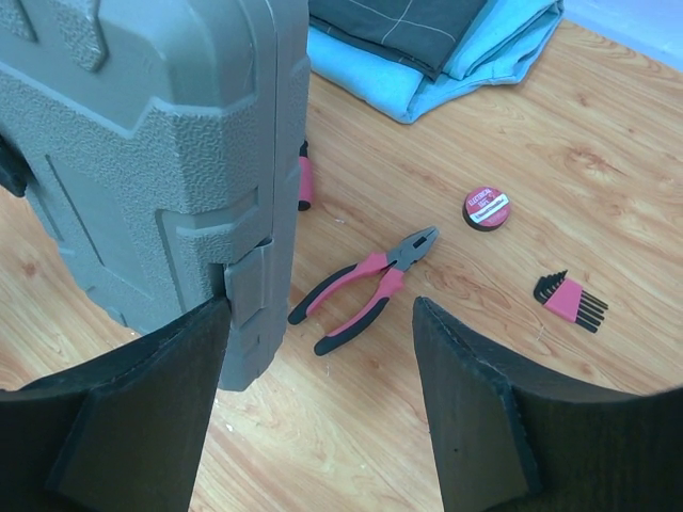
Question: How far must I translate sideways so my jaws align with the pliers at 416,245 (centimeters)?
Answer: Right 7.9cm.

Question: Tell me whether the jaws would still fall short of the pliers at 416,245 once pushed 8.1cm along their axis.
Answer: Yep.

